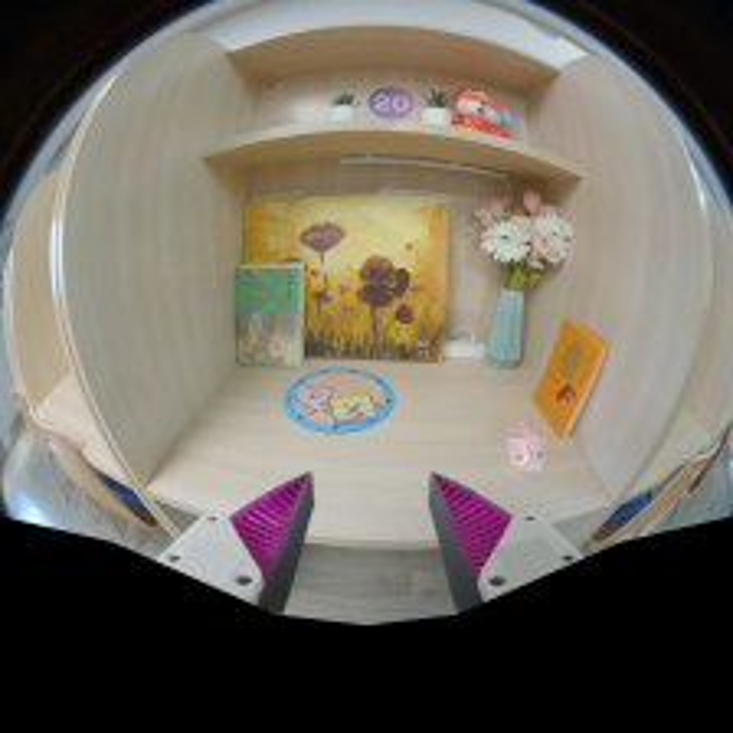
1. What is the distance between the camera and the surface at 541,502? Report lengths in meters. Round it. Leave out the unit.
0.32
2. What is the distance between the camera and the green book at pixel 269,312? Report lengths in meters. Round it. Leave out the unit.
0.63
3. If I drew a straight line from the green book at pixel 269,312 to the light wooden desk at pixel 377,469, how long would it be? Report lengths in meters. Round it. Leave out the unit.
0.43
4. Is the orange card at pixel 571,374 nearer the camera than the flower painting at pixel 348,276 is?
Yes.
